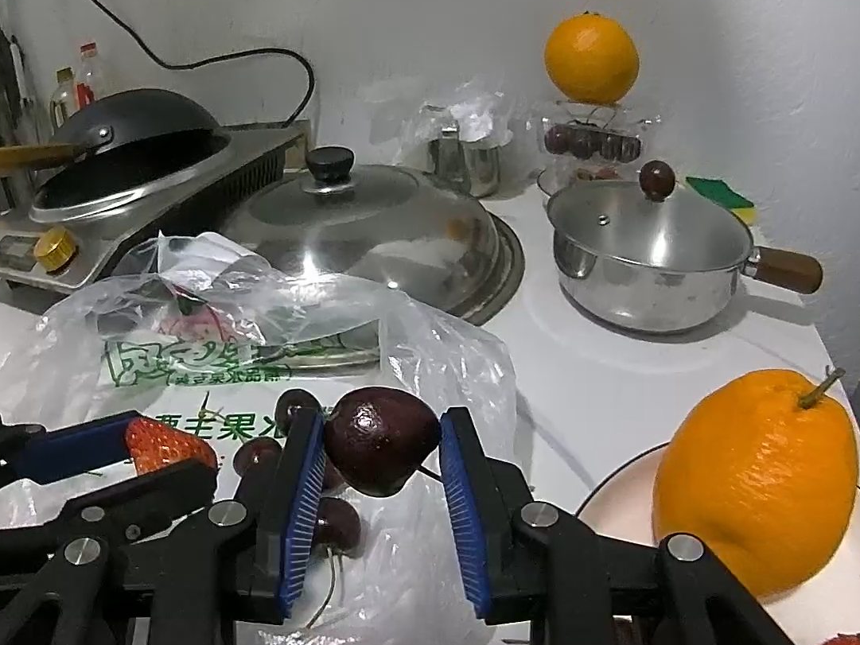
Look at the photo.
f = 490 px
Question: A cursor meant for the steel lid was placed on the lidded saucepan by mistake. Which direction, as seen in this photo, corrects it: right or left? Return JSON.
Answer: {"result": "left"}

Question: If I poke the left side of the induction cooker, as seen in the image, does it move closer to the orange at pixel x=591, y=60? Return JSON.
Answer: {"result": "yes"}

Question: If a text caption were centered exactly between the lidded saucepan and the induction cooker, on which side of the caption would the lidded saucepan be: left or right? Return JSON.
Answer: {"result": "right"}

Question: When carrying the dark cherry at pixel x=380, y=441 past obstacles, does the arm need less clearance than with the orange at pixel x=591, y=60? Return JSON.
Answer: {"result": "yes"}

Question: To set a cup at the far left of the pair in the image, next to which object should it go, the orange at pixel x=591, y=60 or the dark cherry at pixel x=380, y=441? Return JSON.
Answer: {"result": "the dark cherry"}

